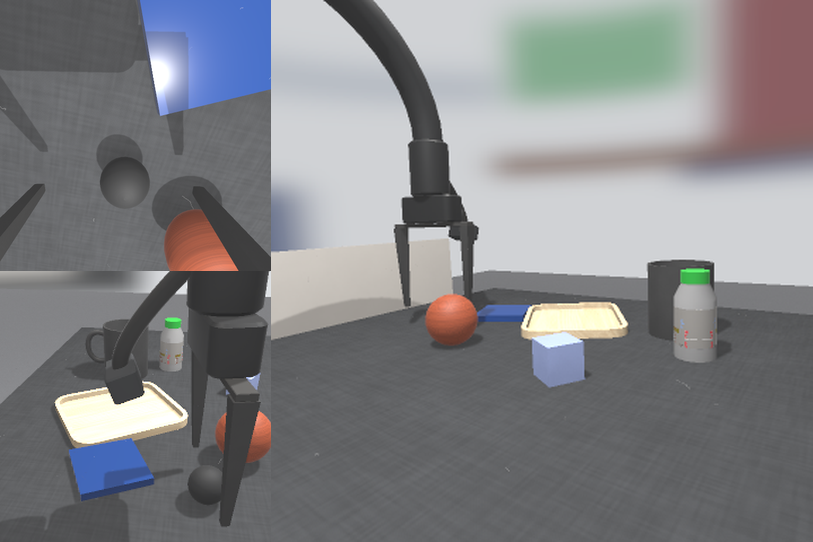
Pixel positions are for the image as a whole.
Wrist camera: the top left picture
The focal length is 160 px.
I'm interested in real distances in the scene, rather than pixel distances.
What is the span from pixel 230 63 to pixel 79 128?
120 mm

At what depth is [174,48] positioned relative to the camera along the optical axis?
4.33 inches

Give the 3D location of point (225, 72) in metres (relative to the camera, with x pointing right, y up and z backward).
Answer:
(0.061, 0.043, -0.118)

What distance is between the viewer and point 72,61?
0.377ft

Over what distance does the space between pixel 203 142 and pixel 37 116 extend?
0.466 ft

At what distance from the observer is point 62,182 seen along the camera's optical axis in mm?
149

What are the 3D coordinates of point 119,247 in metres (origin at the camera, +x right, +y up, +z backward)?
(-0.020, -0.128, -0.183)

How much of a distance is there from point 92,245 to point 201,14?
23.2 centimetres

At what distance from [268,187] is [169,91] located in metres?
0.139

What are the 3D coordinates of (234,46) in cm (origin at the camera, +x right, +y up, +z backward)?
(6.3, 5.8, -11.3)

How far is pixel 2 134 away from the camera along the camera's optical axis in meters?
0.128

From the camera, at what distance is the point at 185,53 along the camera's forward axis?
11.2cm

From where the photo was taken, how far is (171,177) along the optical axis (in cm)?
15.6

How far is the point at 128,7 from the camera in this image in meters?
0.108

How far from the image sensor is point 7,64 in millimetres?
111

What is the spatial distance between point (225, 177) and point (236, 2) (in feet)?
0.437

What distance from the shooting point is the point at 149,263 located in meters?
0.195
